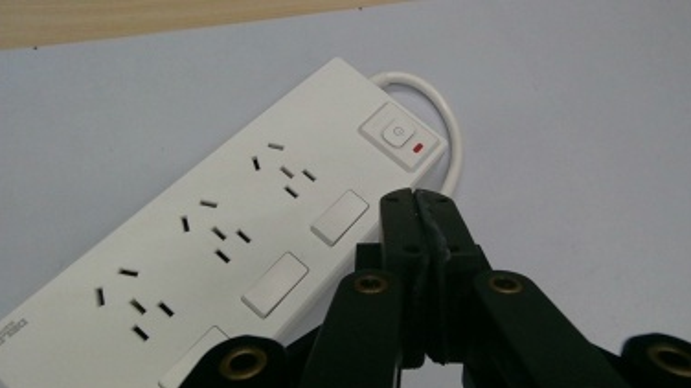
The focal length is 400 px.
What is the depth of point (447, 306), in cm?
8.2
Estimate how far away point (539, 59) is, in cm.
29.5
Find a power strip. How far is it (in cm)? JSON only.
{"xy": [214, 269], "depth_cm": 17.6}
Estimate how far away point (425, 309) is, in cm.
8.6
